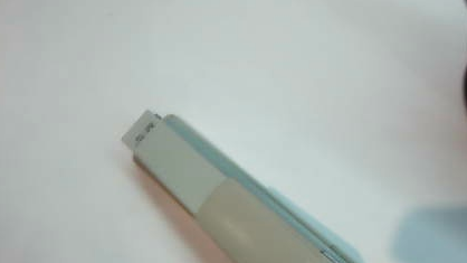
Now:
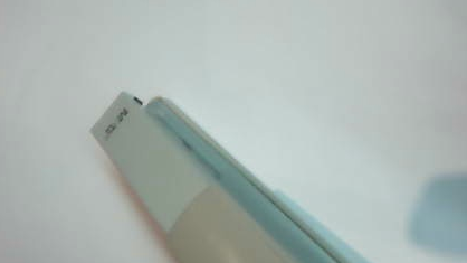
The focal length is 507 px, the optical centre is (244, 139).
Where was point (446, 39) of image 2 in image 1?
[396, 75]
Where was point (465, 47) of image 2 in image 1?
[409, 81]
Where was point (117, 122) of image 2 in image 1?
[145, 133]
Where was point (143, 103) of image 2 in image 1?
[161, 118]
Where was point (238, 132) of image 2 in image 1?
[238, 143]
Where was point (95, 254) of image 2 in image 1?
[118, 241]
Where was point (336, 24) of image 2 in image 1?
[314, 60]
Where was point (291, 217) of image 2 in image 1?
[281, 207]
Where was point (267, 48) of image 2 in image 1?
[260, 77]
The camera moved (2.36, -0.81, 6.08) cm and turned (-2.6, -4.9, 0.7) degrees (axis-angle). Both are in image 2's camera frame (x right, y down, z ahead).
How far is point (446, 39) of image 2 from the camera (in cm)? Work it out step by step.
Same point in image 1: (396, 75)
Lens distortion: small
Without the rotation = (396, 75) rotated by (2.6, 4.9, -0.7) degrees = (445, 47)
Disparity in y = 47 - 39 = 8 px, too small to triangulate
Depth ~ 19.9 cm
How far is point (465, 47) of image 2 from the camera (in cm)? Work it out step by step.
Same point in image 1: (409, 81)
Lens distortion: small
Without the rotation = (409, 81) rotated by (2.6, 4.9, -0.7) degrees = (459, 53)
Disparity in x = 459 - 465 = -6 px, too small to triangulate
Depth ~ 19.5 cm
